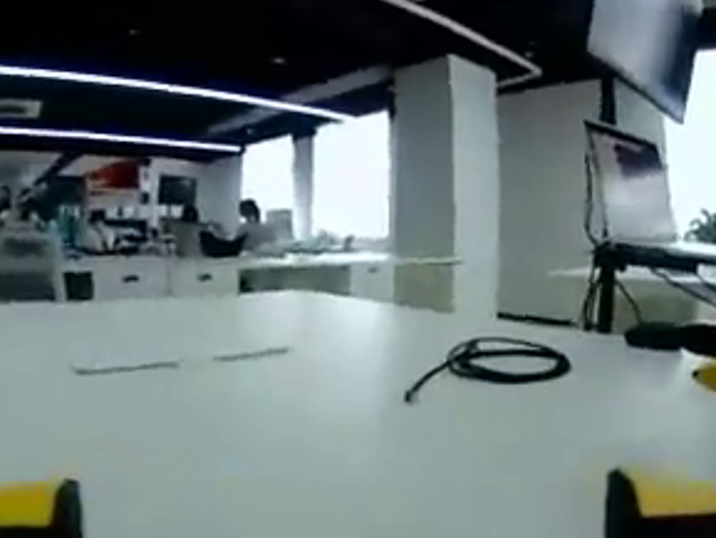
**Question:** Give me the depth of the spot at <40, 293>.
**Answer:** Depth: 1.97 m.

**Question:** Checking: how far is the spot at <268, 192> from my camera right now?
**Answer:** I'd estimate 6.61 m.

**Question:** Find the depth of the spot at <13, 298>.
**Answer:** Maybe 1.91 m.

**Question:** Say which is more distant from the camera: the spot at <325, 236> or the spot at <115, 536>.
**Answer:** My answer is the spot at <325, 236>.

